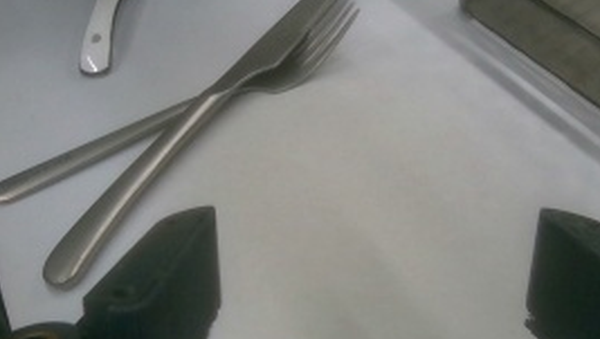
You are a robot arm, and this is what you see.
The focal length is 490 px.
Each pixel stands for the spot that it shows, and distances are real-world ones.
The spot at pixel 423,165 from the spot at pixel 261,75, distance? Roughly is fine. 0.10 meters
What's the z-distance of the spot at pixel 261,75 from the camera? Roughly is fine. 0.25 meters
how about the spot at pixel 162,169, is it farther than 0.6 meters from the camera
Return a boolean. false
does the camera sit more than 0.4 meters from the spot at pixel 423,165
Return a boolean. false
Find the distance between the spot at pixel 86,129 and the camera. Roughly is fine. 0.25 meters
